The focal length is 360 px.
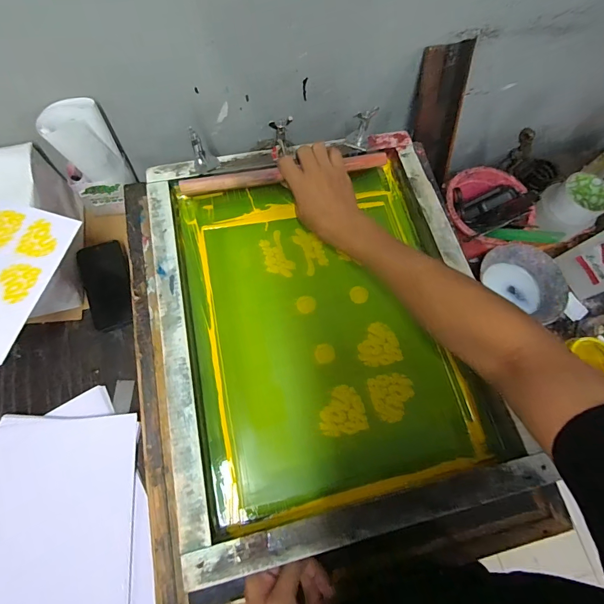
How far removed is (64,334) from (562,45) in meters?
1.032

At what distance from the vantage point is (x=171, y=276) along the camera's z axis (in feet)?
1.500

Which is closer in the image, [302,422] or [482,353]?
[482,353]

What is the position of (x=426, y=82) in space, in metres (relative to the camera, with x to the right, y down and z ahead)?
(0.209, -0.373, 0.604)

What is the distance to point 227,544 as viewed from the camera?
14.46 inches

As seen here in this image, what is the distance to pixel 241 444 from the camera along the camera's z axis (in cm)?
43.7

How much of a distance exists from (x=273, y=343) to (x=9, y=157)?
1.679 feet

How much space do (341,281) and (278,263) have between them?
0.307ft

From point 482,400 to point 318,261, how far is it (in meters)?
0.280

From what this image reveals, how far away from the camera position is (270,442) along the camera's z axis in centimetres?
44.1

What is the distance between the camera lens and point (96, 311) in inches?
29.74

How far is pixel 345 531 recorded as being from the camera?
376 mm

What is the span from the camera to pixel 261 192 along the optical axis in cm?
56.9

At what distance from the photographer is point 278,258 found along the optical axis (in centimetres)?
52.5

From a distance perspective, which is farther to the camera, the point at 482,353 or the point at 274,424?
the point at 274,424

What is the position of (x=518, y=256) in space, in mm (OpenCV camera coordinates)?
(410, -88, 700)

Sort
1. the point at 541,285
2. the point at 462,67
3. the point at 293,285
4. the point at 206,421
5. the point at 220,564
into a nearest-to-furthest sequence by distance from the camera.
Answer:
the point at 220,564 → the point at 206,421 → the point at 293,285 → the point at 462,67 → the point at 541,285

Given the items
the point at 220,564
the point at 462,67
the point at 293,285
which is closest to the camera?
the point at 220,564

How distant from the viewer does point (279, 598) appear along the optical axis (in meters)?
0.355

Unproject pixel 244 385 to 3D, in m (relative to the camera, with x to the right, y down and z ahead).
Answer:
(-0.073, 0.103, 0.458)

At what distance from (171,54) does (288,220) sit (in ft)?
1.873

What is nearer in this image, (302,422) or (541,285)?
(302,422)

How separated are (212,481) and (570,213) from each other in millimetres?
729
